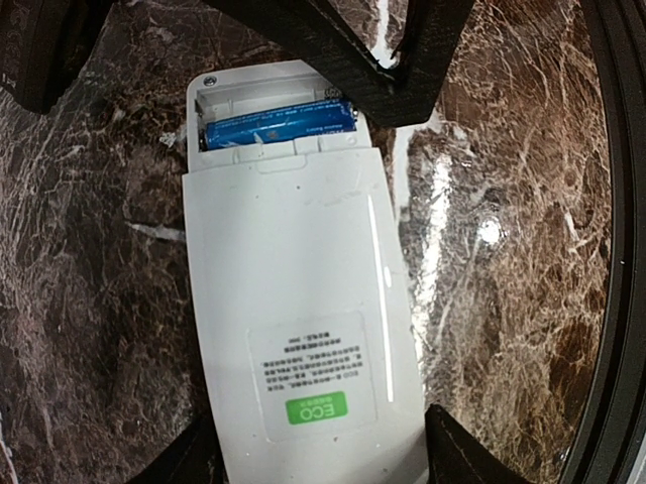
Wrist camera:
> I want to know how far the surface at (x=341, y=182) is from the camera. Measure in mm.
88mm
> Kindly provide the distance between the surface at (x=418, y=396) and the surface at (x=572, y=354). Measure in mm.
73mm
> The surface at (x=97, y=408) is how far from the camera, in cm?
9.4cm
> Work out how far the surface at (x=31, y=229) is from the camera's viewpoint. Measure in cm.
10.0cm
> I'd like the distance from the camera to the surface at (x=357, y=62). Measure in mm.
76mm
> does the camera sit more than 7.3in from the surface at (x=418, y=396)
No
